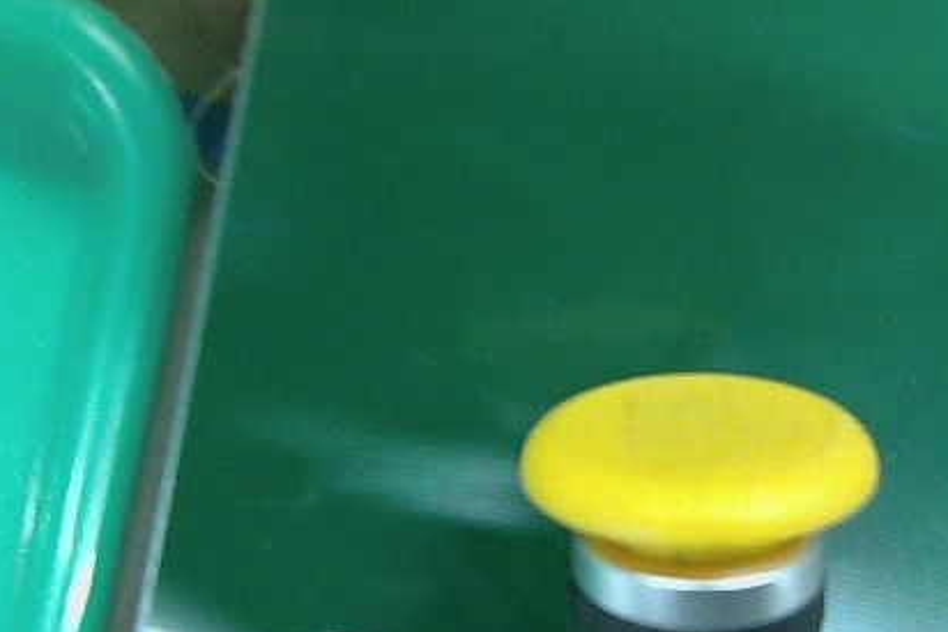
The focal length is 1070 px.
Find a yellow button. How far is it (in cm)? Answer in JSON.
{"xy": [686, 472], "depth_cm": 11.8}
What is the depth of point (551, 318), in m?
0.139
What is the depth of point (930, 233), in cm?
14.3
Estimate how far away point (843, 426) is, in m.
0.125
